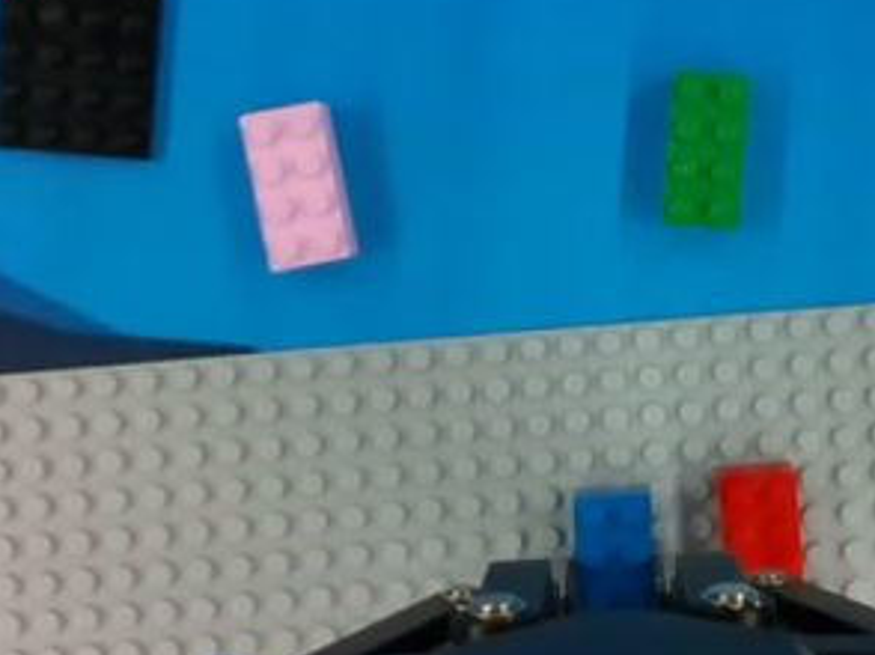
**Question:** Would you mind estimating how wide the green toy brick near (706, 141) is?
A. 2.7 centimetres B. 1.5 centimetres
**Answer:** B. 1.5 centimetres

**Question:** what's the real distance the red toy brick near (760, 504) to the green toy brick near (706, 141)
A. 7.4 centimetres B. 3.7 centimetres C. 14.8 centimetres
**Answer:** A. 7.4 centimetres

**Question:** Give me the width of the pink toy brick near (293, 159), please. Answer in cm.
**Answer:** 1.7 centimetres.

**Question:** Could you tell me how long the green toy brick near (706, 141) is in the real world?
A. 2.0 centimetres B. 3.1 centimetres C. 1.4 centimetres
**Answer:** B. 3.1 centimetres

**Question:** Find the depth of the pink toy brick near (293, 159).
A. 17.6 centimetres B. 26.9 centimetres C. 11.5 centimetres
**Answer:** B. 26.9 centimetres

